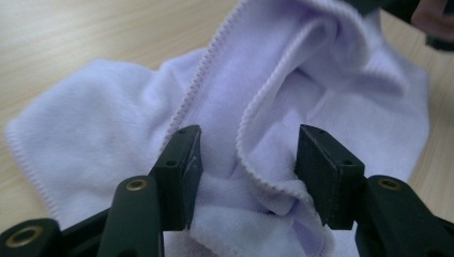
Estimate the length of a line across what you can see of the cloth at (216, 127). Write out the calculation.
Actual size ≈ 32.7 cm
Opposite edges: (8, 127), (427, 127)
Size in pixels = 427 − 8 = 419 px
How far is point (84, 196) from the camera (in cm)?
11.7
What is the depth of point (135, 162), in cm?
12.4
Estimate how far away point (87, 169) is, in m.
0.12
